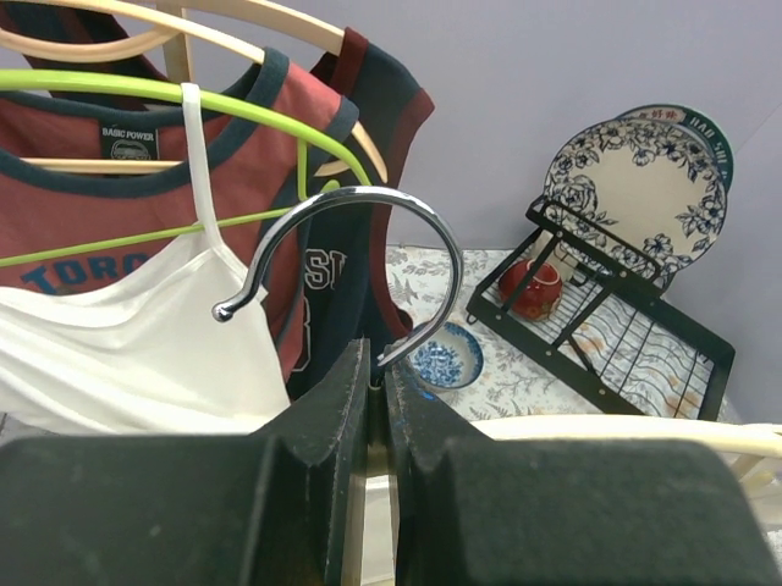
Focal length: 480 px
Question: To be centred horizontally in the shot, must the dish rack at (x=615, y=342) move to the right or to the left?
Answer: left

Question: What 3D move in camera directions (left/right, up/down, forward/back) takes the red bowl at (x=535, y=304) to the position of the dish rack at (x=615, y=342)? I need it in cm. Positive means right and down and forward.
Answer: [+15.8, +6.9, +4.5]

